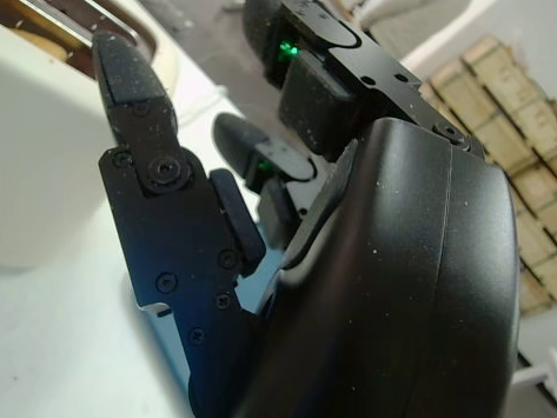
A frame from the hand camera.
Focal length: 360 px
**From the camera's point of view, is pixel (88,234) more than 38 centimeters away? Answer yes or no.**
no

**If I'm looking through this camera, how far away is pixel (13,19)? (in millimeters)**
164 millimeters

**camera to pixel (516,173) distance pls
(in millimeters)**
2494 millimeters

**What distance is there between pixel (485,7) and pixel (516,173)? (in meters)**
1.127 meters

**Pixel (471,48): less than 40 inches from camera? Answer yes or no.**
no

